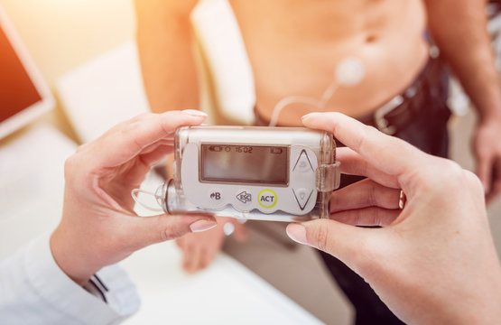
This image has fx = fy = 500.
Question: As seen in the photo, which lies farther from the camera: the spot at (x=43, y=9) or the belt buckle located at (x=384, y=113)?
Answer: The spot at (x=43, y=9)

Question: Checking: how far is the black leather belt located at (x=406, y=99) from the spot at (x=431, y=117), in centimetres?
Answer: 6.7 cm

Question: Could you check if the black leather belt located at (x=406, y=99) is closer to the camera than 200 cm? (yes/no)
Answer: Yes

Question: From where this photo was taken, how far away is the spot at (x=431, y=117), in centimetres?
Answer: 74.9 cm

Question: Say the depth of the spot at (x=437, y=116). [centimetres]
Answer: 76.0 cm

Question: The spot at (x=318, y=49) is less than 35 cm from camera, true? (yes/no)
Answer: No

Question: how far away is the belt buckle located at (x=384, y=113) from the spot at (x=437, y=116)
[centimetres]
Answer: 11.6 cm

